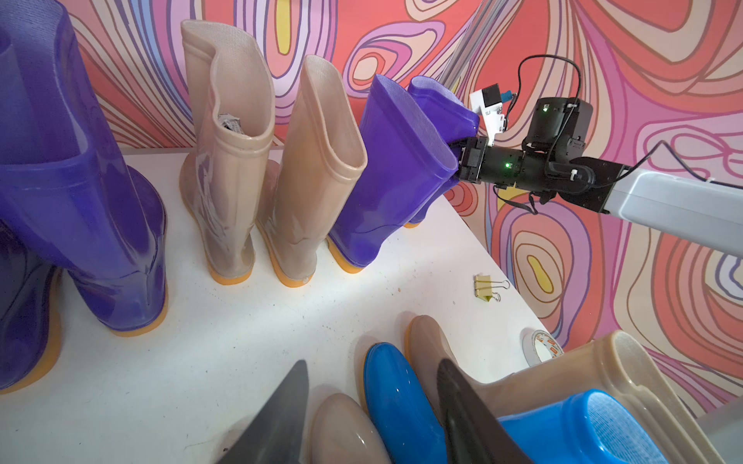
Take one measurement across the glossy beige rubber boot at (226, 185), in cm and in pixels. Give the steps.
Actual size ≈ 28.8 cm
Endpoints: (225, 284), (228, 25)
Apparent size = √((228 − 225)² + (284 − 25)²) = 259 px
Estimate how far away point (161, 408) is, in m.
0.28
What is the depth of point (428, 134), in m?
0.30
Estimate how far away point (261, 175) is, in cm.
22.4
